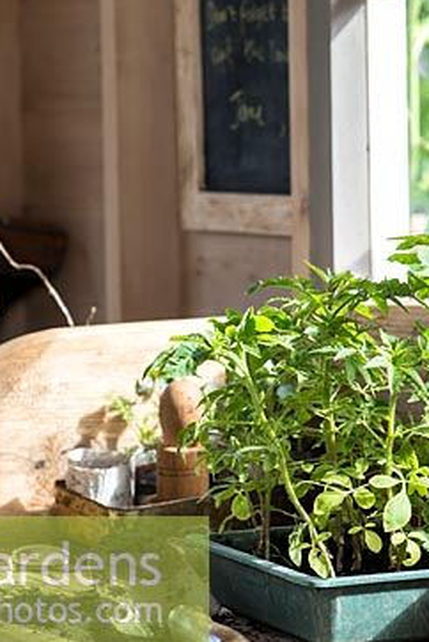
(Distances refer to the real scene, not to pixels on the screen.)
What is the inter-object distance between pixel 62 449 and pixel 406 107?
2.49 feet

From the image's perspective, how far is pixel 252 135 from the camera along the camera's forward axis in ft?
10.2

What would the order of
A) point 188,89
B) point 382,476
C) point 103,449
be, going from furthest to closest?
point 188,89, point 103,449, point 382,476

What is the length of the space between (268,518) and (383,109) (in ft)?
3.26

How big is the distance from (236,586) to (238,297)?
125cm

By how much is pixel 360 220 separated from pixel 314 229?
0.07m

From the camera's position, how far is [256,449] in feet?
6.36

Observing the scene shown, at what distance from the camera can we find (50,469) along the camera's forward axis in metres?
2.38

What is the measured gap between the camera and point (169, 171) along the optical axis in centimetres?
330

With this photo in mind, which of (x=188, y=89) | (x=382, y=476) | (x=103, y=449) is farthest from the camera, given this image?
(x=188, y=89)

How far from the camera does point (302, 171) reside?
2.90 m

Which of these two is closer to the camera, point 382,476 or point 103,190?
point 382,476

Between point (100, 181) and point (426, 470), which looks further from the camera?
point (100, 181)

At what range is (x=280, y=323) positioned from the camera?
6.66 feet

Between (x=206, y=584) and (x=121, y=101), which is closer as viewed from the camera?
(x=206, y=584)

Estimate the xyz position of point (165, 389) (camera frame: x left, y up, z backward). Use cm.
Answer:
(5, -8, -225)

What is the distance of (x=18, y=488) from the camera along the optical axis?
7.77ft

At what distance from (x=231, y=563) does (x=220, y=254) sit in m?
1.31

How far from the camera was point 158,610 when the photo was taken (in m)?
1.99

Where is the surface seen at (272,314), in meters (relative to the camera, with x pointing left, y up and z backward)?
(-0.06, 0.01, -2.05)

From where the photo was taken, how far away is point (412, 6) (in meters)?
2.77

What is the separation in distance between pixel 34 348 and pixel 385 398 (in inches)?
18.5

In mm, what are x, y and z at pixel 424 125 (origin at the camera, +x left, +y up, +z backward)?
(-288, 269, -2768)
